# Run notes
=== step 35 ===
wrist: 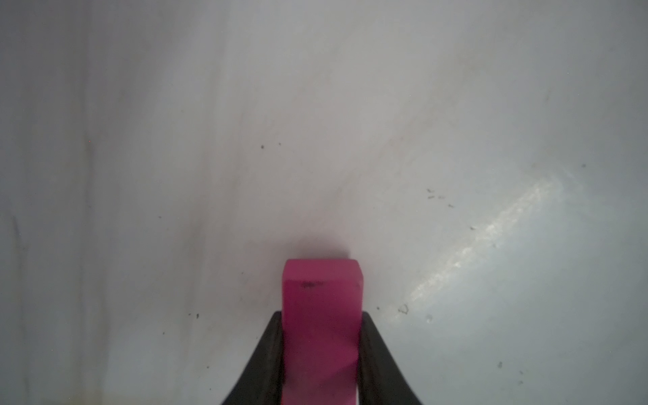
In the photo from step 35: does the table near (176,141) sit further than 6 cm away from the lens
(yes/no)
yes
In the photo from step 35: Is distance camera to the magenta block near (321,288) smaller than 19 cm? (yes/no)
yes
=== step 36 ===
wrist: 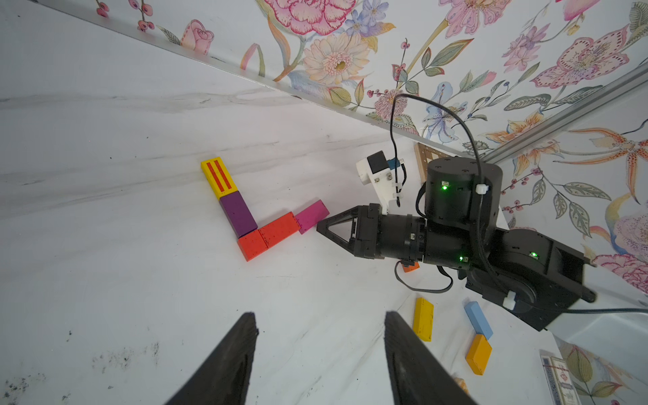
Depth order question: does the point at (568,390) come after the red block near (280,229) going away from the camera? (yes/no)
yes
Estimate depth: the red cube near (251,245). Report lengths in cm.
31.0 cm
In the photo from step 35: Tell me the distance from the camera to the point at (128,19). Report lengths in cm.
7.9 cm
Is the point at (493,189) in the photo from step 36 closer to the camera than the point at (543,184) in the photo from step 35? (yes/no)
no
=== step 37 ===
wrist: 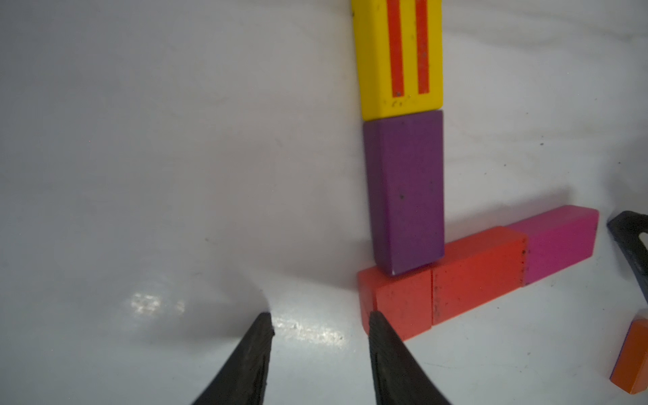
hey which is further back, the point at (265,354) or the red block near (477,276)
the red block near (477,276)
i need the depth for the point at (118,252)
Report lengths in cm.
7.5 cm
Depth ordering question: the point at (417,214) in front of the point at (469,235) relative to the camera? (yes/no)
yes
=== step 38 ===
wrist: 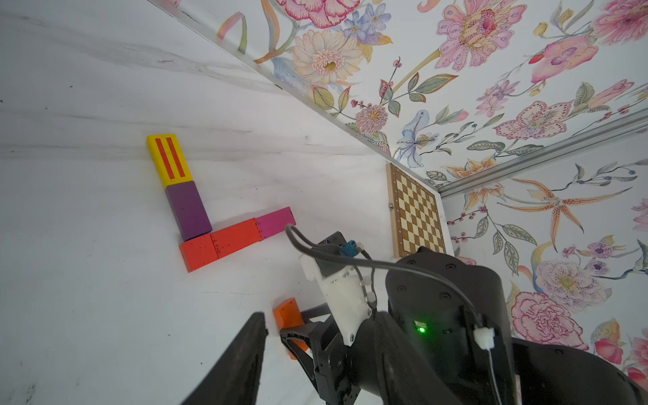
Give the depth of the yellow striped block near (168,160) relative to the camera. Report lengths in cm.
25.6 cm
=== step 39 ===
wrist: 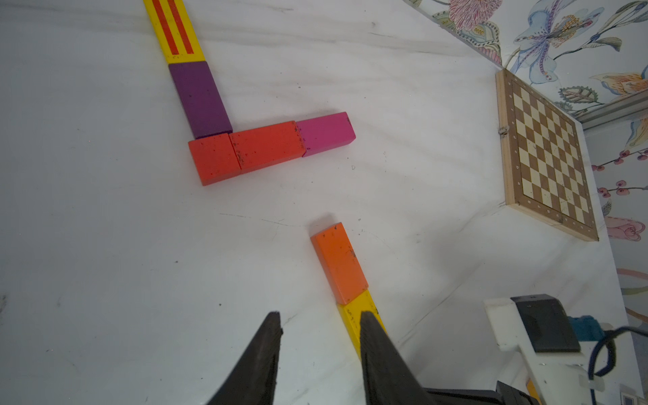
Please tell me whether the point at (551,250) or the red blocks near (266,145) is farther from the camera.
the point at (551,250)
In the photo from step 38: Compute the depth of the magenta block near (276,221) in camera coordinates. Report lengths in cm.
32.0 cm
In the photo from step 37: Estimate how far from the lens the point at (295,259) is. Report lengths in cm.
9.4 cm
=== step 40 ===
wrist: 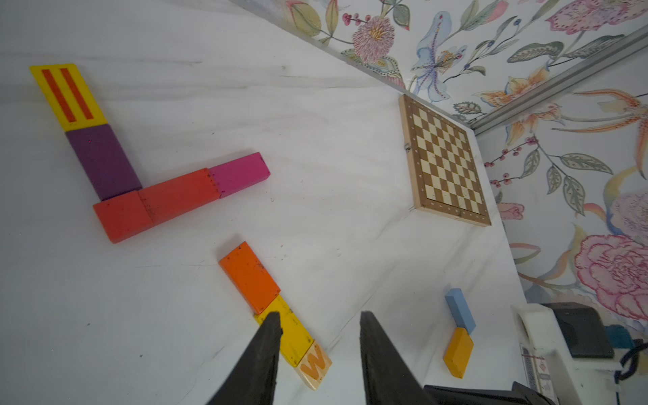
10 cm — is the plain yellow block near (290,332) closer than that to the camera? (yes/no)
no
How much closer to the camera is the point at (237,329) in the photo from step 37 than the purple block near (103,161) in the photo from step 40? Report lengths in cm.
9.3 cm
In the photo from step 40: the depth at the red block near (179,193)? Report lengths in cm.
20.7 cm
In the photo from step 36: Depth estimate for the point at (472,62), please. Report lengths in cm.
52.0 cm
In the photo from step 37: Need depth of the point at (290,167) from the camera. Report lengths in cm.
8.7 cm
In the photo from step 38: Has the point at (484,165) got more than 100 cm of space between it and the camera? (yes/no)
no
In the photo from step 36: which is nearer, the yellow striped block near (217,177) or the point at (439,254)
the point at (439,254)
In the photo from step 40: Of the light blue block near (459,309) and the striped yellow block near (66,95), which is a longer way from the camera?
the light blue block
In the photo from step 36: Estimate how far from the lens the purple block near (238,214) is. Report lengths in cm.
32.0 cm
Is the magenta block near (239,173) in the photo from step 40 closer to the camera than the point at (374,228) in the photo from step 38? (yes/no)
yes
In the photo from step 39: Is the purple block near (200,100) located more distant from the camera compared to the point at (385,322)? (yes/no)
no
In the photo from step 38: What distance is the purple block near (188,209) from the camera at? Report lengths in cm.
25.2 cm
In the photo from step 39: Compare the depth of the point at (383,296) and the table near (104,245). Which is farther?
the point at (383,296)
